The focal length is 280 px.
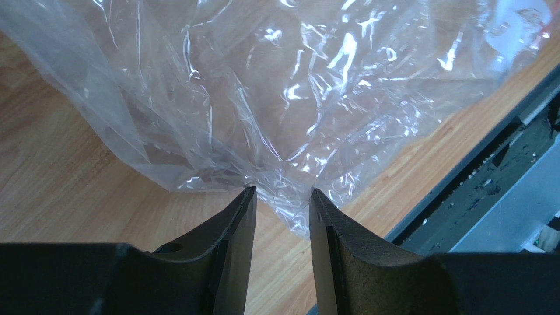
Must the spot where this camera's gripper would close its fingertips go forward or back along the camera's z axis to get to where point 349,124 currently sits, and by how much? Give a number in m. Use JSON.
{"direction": "forward", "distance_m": 0.029}

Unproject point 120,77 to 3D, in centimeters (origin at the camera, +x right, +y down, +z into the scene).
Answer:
(-6.0, -3.0, 10.3)

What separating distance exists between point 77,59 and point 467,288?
0.120m

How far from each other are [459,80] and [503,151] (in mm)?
169

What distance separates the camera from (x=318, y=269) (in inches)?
4.46

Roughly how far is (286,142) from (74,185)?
100 mm

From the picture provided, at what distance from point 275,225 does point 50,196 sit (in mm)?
118

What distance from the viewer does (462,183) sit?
309 mm

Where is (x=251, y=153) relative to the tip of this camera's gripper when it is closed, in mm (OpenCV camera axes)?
(-16, -22, -1)

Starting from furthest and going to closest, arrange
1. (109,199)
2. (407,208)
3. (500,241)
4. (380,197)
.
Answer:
(500,241) → (407,208) → (380,197) → (109,199)

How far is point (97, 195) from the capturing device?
11.9cm

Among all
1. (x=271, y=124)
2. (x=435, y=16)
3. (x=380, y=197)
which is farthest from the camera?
(x=380, y=197)

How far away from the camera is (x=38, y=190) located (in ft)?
0.351

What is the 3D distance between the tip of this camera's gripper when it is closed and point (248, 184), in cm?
2.1

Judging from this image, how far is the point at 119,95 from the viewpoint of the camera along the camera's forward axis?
0.347 feet

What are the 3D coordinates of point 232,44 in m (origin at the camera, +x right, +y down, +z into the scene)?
(-0.021, -0.049, 0.119)

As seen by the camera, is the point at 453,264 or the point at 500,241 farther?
the point at 500,241

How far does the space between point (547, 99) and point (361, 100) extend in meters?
0.290

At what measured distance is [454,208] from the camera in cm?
32.5

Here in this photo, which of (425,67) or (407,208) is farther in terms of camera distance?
(407,208)

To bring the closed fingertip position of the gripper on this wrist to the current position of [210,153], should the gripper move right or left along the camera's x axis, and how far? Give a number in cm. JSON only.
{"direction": "left", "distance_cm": 3.4}

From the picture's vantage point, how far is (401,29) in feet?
0.532

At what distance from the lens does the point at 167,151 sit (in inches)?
4.93

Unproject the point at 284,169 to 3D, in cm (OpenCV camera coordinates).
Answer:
(0.0, 0.5, 16.6)

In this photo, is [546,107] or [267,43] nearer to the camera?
[267,43]

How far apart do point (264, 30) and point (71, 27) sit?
0.070m

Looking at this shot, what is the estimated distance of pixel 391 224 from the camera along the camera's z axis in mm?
269
